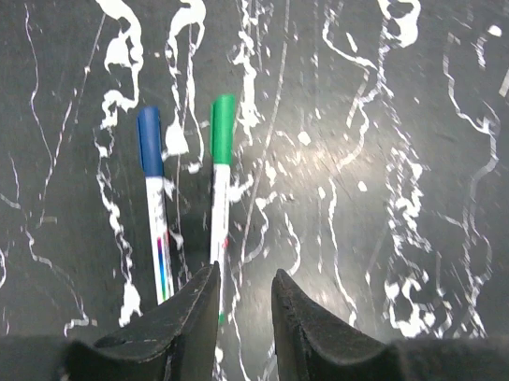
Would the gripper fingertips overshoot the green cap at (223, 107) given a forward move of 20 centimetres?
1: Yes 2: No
1
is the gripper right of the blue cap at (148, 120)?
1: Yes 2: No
1
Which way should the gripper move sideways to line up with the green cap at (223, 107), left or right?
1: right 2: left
2
